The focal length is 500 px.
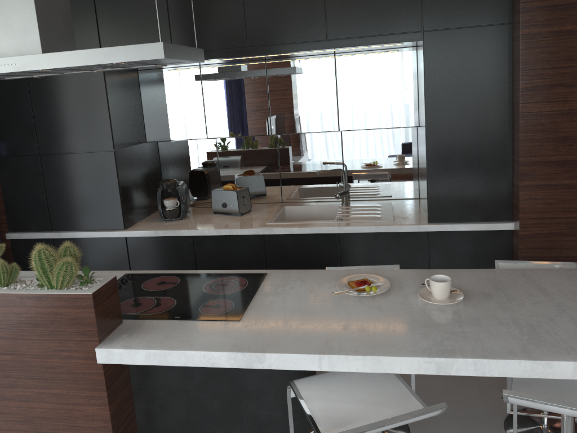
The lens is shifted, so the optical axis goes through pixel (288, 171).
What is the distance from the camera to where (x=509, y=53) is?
9.32 feet

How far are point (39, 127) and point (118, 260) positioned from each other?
108cm

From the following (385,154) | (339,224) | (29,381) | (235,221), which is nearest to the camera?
(29,381)

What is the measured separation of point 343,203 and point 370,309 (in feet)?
5.69

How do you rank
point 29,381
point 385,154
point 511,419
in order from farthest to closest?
point 385,154 > point 511,419 > point 29,381

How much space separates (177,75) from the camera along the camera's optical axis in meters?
3.71

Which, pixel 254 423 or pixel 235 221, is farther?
pixel 235 221

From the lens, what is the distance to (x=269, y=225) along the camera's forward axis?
333 centimetres

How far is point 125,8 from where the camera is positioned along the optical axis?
319cm

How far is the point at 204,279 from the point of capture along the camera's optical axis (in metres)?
2.43

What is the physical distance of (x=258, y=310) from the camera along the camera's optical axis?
6.75 feet

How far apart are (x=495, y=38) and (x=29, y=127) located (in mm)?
3083

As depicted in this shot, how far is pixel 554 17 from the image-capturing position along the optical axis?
2.64 meters

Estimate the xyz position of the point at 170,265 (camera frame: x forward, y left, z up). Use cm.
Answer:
(347, 82, -65)

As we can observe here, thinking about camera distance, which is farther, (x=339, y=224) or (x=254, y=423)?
(x=339, y=224)

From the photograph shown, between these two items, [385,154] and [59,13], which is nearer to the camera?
[59,13]

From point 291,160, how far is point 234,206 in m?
0.60

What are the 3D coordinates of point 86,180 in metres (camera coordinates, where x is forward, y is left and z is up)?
(3.47, 1.41, -0.06)

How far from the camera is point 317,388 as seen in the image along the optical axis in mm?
1700

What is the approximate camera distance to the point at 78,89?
11.0ft

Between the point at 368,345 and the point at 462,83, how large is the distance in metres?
1.79

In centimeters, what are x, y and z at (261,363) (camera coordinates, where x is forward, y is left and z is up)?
(173, 9, -67)

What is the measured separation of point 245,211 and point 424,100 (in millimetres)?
1497
